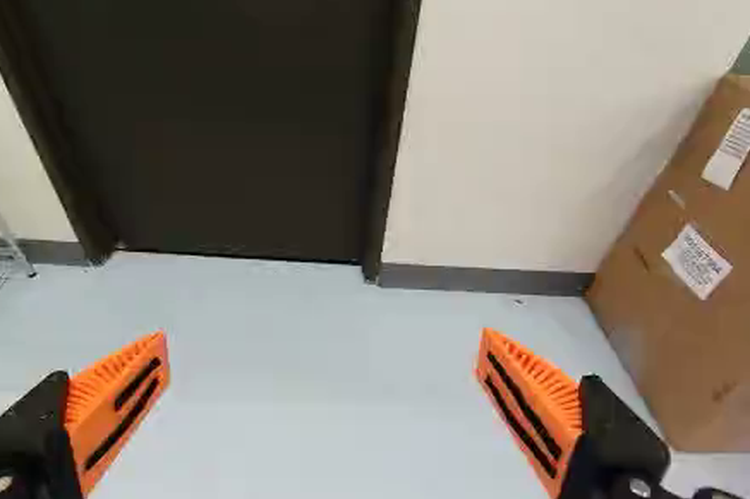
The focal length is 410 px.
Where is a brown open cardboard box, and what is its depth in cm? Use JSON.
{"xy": [719, 266], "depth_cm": 81.9}
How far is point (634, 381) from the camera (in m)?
1.045
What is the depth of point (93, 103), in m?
1.109
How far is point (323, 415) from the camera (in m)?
0.972
